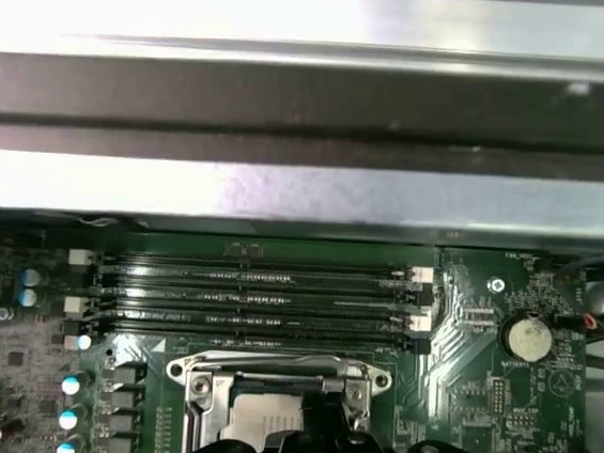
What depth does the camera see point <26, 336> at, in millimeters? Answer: 192 mm
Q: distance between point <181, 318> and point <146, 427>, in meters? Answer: 0.052 m
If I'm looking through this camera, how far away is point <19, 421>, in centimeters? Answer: 18.6 cm
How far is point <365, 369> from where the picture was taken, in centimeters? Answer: 18.8 cm
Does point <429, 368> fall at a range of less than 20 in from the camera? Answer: yes
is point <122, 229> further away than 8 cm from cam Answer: yes
